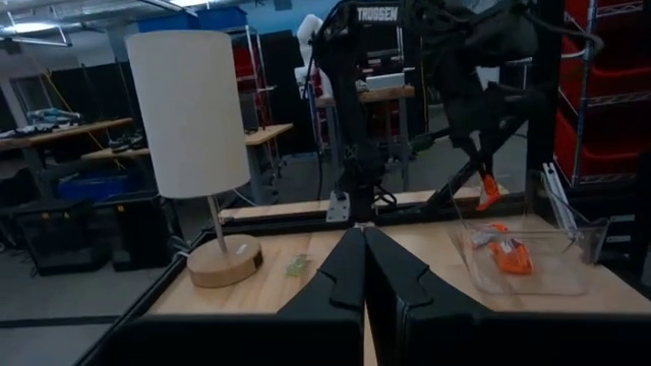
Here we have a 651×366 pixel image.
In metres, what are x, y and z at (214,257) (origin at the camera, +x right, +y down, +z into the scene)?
(-0.211, 0.133, 0.611)

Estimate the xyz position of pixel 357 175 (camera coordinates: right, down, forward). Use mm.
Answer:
(61, -22, 681)

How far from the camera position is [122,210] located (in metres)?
2.243

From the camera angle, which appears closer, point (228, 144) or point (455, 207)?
point (228, 144)

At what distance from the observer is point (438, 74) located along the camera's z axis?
1.517ft

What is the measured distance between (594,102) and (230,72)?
1474mm

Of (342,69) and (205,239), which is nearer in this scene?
(342,69)

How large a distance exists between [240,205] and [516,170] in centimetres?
269.9

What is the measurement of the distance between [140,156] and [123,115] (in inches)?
43.67

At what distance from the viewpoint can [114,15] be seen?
13.343 ft

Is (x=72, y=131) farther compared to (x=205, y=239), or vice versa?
(x=72, y=131)

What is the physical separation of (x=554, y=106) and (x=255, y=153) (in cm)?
272.0

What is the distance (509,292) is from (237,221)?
0.585 m

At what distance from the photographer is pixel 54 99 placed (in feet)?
12.430

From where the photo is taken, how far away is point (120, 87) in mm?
3711

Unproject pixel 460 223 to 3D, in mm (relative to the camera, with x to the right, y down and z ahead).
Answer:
(274, 77, 679)

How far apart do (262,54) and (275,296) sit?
3.495 meters

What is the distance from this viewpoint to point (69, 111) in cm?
375.1

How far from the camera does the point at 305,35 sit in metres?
2.635

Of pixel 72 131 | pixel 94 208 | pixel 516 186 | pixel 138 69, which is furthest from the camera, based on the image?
pixel 72 131

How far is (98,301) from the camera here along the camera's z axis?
6.695ft

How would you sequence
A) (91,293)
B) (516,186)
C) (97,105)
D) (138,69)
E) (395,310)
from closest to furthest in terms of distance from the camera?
1. (395,310)
2. (138,69)
3. (516,186)
4. (91,293)
5. (97,105)

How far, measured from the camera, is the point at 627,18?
1.245 metres
